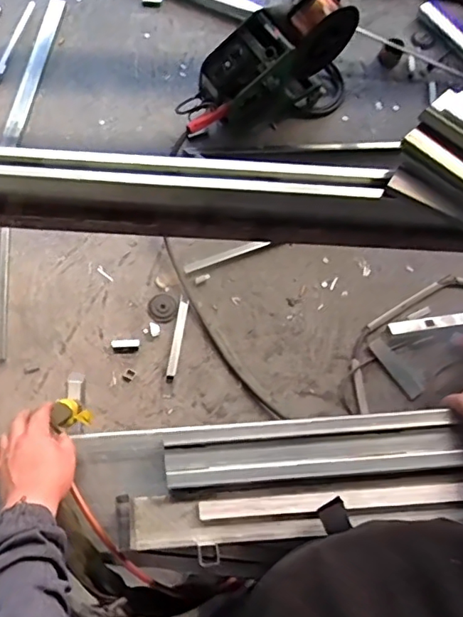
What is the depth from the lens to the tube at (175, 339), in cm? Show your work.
Opposite edges: (184, 300), (170, 381)
True span across the line of sight ≈ 25.2 cm
Span in the image = √((184 - 170)² + (381 - 300)²) = 82 px
Focal length ≈ 530 px
Distance from the camera = focal length × true span / span in the image = 530 × 25.2 / 82 = 162.9 cm
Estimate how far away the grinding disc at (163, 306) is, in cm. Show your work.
Opposite edges: (147, 307), (178, 307)
True span across the line of sight ≈ 10.1 cm
Span in the image = 178 - 147 = 31 px
Distance from the camera = focal length × true span / span in the image = 530 × 10.1 / 31 = 172.7 cm
